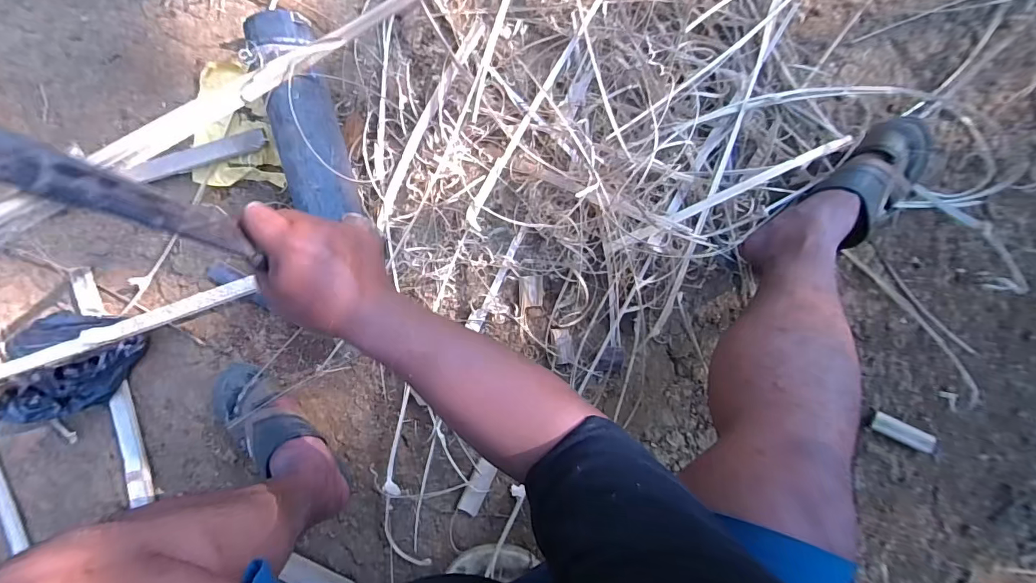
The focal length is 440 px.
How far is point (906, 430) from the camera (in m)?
0.68
